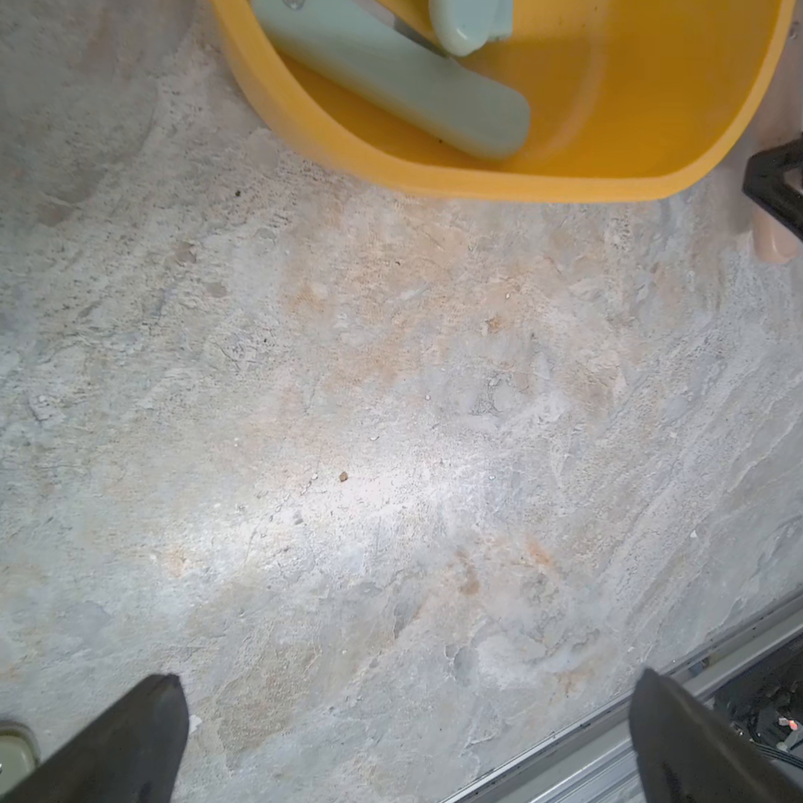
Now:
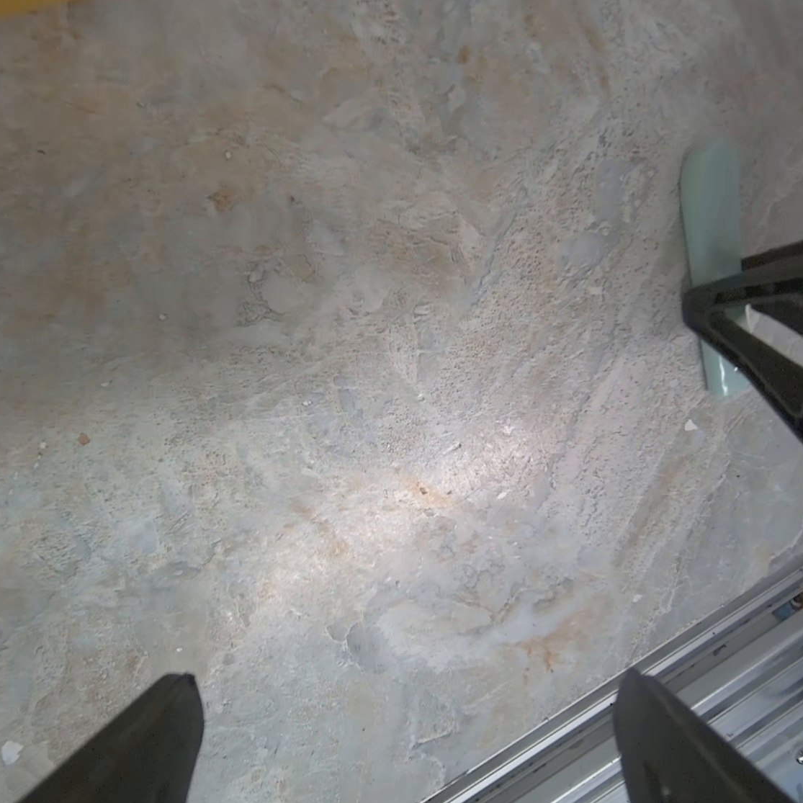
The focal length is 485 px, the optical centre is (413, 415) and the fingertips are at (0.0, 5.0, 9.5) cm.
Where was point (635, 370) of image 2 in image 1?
[677, 492]
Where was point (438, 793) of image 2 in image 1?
[468, 785]
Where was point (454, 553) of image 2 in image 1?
[539, 601]
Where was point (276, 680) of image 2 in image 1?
[399, 684]
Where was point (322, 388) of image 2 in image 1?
[504, 469]
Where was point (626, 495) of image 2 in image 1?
[646, 575]
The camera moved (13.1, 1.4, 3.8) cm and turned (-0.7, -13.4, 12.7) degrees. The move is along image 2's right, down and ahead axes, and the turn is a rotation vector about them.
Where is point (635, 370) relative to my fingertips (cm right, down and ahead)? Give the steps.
Same point in image 1: (677, 492)
Lens distortion: small
Corrected for the turn = (677, 492) rotated by (0.7, 13.4, -12.7) degrees = (861, 415)
Disparity in x = 861 - 635 = 226 px
Pixels from centre = 861 - 413 = 448 px
Depth = (focal length · move right - pixels from centre · move ahead) / disparity = (485 · 13.1 - 448 · 3.8) / 226 = (6353.5 - 1702.4) / 226 = 4651.1 / 226 = 20.6 cm
Right of the camera = (x - centre x) · depth / focal length = (635 - 413) · 20.6 / 485 = 9.4 cm
Down from the camera = (y - centre y) · depth / focal length = (370 - 415) · 20.6 / 485 = -1.9 cm
Offset = (right, down, depth) - fingertips = (9.4, -1.9, 20.6) - (0.0, 5.0, 9.5) = (9.4, -6.9, 11.1) cm
Between the fingers? no
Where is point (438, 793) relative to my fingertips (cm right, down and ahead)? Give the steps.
Same point in image 1: (468, 785)
Lens distortion: small
Corrected for the turn = (468, 785) rotated by (0.7, 13.4, -12.7) degrees = (674, 768)
Disparity in x = 674 - 438 = 236 px
Pixels from centre = 674 - 413 = 261 px
Depth = (focal length · move right - pixels from centre · move ahead) / disparity = (485 · 13.1 - 261 · 3.8) / 236 = (6353.5 - 991.8) / 236 = 5361.7 / 236 = 22.7 cm
Right of the camera ≈ 1.3 cm
Down from the camera ≈ 16.6 cm
Offset = (right, down, depth) - fingertips = (1.3, 16.6, 22.7) - (0.0, 5.0, 9.5) = (1.3, 11.6, 13.2) cm
Between the fingers? no
